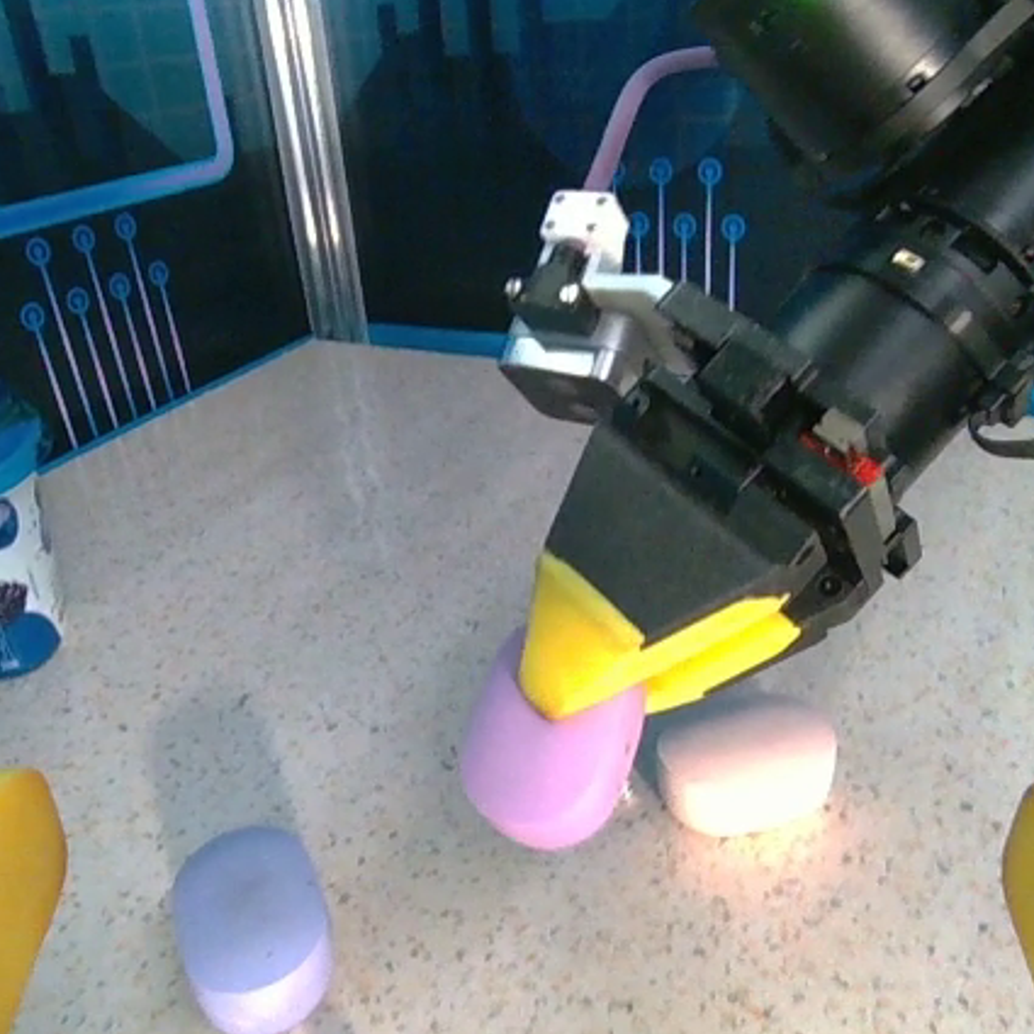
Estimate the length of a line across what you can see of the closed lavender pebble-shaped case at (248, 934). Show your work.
Physical size ≈ 4.0 cm
Edges: (180, 957), (328, 908)
Size in pixels = sqrt((328 - 180)^2 + (957 - 908)^2) = 156 px
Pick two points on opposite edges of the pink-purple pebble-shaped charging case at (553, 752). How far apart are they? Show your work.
Physical size ≈ 4.4 cm
Edges: (472, 715), (625, 785)
Size in pixels = sqrt((625 - 472)^2 + (785 - 715)^2) = 168 px
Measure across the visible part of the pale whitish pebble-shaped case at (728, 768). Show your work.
Physical size ≈ 5.9 cm
Edges: (661, 791), (834, 733)
Size in pixels = sqrt((834 - 661)^2 + (791 - 733)^2) = 182 px
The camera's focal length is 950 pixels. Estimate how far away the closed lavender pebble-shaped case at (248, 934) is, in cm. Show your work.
Distance = focal length * physical size / size in pixels = 950 * 4.0 / 156 = 24.4 cm
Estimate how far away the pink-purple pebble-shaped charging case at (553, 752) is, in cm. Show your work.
Distance = focal length * physical size / size in pixels = 950 * 4.4 / 168 = 24.9 cm
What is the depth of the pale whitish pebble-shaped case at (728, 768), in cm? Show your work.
Distance = focal length * physical size / size in pixels = 950 * 5.9 / 182 = 30.8 cm
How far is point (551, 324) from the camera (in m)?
0.28
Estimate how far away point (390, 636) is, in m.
0.42
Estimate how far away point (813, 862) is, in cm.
29.1
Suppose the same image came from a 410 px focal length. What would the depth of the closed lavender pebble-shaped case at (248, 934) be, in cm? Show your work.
Distance = focal length * physical size / size in pixels = 410 * 4.0 / 156 = 10.5 cm
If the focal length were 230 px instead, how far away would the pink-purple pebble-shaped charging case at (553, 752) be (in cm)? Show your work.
Distance = focal length * physical size / size in pixels = 230 * 4.4 / 168 = 6.0 cm
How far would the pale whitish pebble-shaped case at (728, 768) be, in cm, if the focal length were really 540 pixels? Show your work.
Distance = focal length * physical size / size in pixels = 540 * 5.9 / 182 = 17.5 cm
